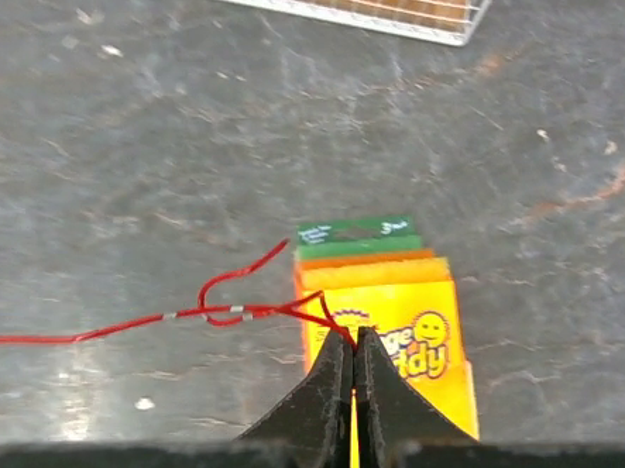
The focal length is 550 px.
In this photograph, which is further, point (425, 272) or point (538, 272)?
point (538, 272)

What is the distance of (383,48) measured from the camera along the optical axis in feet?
1.151

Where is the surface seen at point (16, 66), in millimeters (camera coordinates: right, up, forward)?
(-166, 93, 332)

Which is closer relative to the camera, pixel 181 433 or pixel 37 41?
pixel 181 433

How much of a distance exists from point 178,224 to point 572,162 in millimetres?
246

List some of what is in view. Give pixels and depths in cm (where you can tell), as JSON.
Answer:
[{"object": "cable", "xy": [126, 329]}, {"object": "yellow sponge pack", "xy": [399, 310], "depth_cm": 24.8}]

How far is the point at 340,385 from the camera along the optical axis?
0.102 m

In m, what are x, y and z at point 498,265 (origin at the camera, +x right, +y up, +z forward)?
(0.113, -0.019, 0.325)

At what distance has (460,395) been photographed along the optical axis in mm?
242

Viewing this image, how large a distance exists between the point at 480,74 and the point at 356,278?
18.1cm

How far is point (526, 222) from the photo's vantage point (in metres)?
0.333

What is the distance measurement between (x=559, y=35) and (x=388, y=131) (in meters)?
0.138

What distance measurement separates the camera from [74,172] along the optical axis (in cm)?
32.1

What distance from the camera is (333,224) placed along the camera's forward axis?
0.324 m

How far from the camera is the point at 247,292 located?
12.32 inches

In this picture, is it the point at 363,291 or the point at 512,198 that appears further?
the point at 512,198

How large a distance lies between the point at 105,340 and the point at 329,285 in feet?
0.442

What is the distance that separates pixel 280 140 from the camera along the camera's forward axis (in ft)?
1.094
